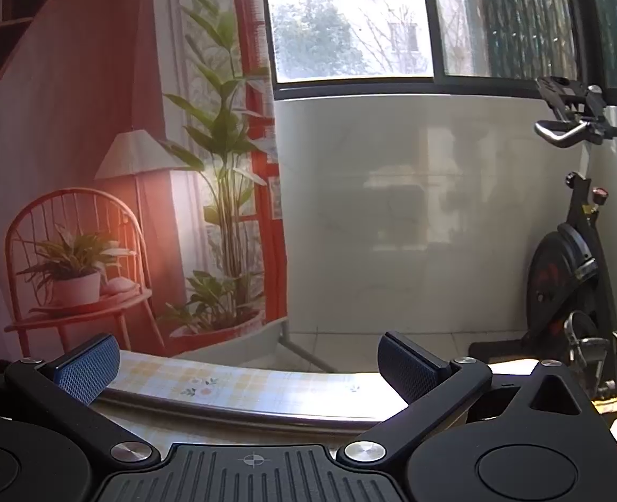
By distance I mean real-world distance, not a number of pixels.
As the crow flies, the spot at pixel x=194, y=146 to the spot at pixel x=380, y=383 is 84cm.
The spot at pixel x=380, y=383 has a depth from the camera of 64cm.
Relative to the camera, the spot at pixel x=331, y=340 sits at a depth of 166cm.
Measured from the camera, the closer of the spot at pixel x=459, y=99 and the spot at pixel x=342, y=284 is the spot at pixel x=459, y=99.
